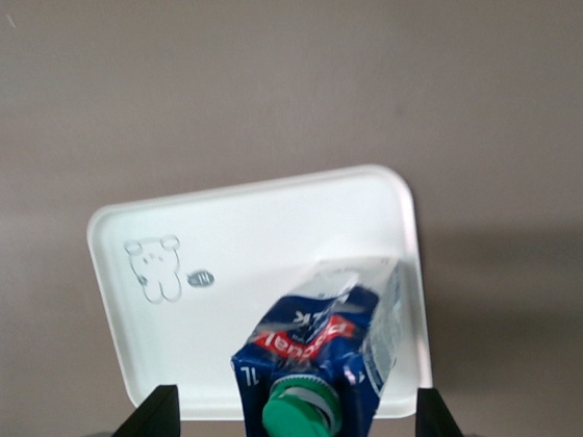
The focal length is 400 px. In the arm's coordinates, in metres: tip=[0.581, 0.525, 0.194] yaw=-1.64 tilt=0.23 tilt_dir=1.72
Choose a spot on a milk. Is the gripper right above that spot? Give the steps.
Milk: at (326, 353)
Where the gripper would land: (305, 391)
Gap right in the picture ≈ 0.005 m
Gap up in the picture ≈ 0.010 m
Picture right, in the arm's axes = (cos(yaw), sin(yaw)) = (cos(-1.64), sin(-1.64)) = (-0.069, -0.998)
Picture up, in the arm's axes = (-sin(yaw), cos(yaw)) = (0.998, -0.069)
Move = gap right × picture right + gap up × picture up = 0.005 × (-0.069, -0.998) + 0.010 × (0.998, -0.069) = (0.010, -0.006) m
New position = tip + move = (0.581, 0.525) + (0.010, -0.006) = (0.591, 0.519) m
Length of the move = √(0.010² + (-0.006)²) = 0.012 m
Lined up (within 0.02 m)? 0.012 < 0.02, so yes
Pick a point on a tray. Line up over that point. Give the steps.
Tray: at (253, 260)
Where the gripper would land: (305, 391)
Gap right in the picture ≈ -0.098 m
Gap up in the picture ≈ 0.020 m
Picture right, in the arm's axes = (cos(yaw), sin(yaw)) = (cos(-1.64), sin(-1.64)) = (-0.069, -0.998)
Picture up, in the arm's axes = (-sin(yaw), cos(yaw)) = (0.998, -0.069)
Move = gap right × picture right + gap up × picture up = -0.098 × (-0.069, -0.998) + 0.020 × (0.998, -0.069) = (0.027, 0.096) m
New position = tip + move = (0.581, 0.525) + (0.027, 0.096) = (0.608, 0.621) m
Length of the move = √(0.027² + 0.096²) = 0.100 m
Lined up already (within 0.02 m)? 0.100 ≥ 0.02, so no
